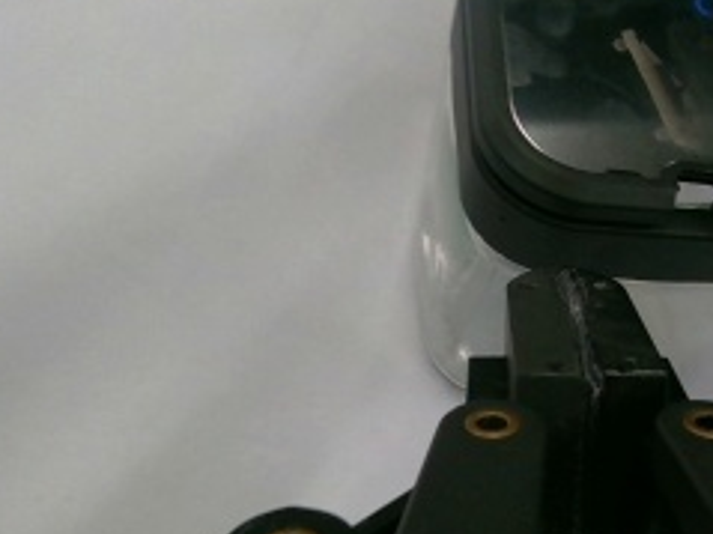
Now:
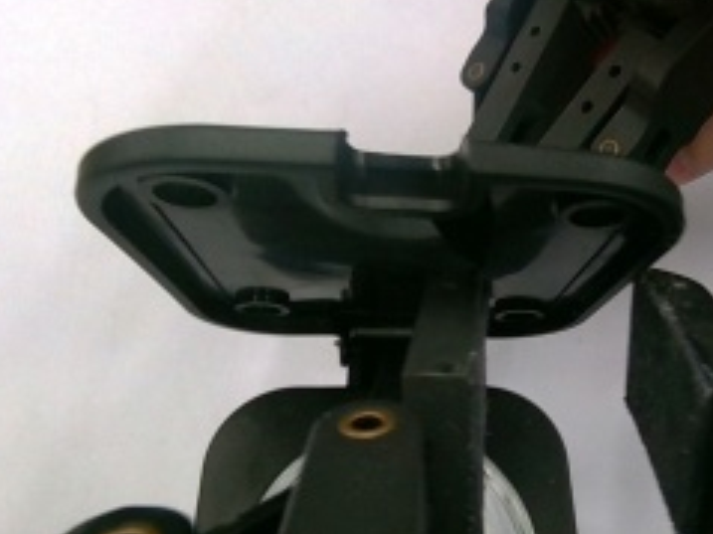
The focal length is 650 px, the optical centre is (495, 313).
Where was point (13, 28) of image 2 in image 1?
out of view
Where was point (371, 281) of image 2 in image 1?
moved
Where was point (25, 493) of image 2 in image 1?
[172, 144]
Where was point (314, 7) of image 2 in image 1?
out of view
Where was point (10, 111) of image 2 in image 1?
out of view
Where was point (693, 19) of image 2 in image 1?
out of view
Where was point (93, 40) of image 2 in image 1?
out of view
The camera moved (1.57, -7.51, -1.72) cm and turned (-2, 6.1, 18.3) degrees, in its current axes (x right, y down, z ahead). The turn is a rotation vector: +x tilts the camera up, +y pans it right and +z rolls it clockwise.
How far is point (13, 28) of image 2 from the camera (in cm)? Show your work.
In image 1: out of view, so can't triangulate
Depth ≈ 27.4 cm
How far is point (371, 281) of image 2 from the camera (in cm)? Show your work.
In image 1: it moved, so can't triangulate
Depth ≈ 10.7 cm
